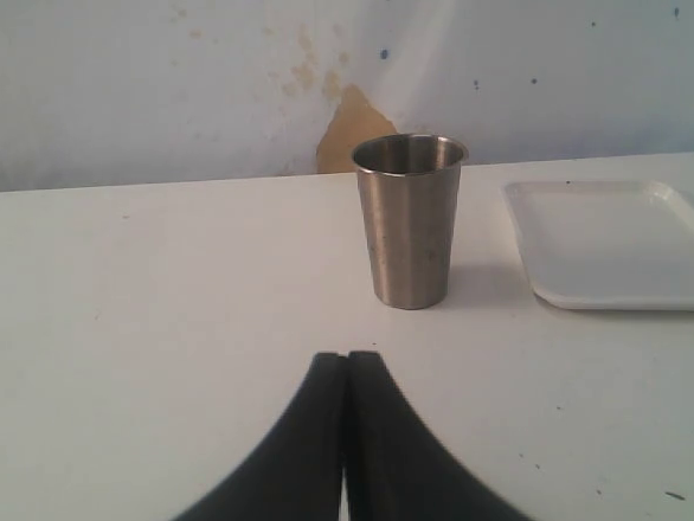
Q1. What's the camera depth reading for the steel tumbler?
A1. Roughly 423 mm.

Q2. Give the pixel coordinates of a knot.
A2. I can't spot any knot.

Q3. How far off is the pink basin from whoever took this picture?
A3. The camera can't see the pink basin from here.

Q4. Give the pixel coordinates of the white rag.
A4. I can't see the white rag here.

